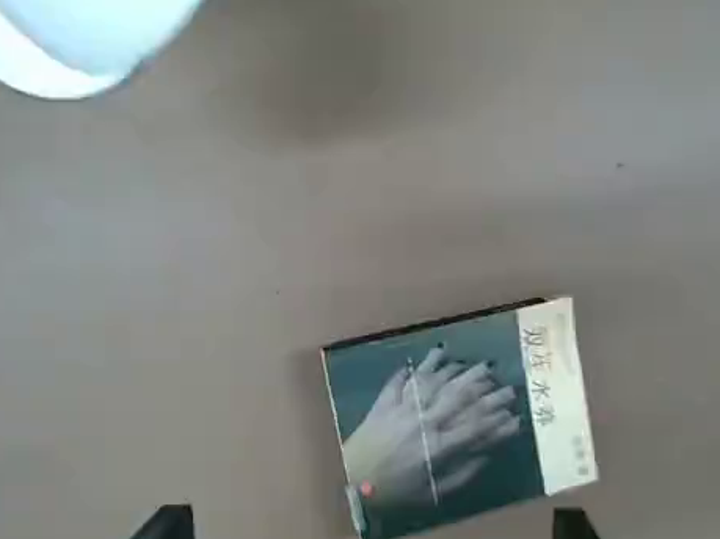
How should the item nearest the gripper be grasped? Gently, by its opposite edges
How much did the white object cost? Can't tell from the photo
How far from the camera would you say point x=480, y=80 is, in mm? 484 mm
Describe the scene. A book-like item with a dark teal cover showing pale hands, and a light strip with Chinese characters, lies on a plain greyish-brown surface. A smooth white object is partly visible in the top-left corner. Two dark gripper tips show at the bottom edge.
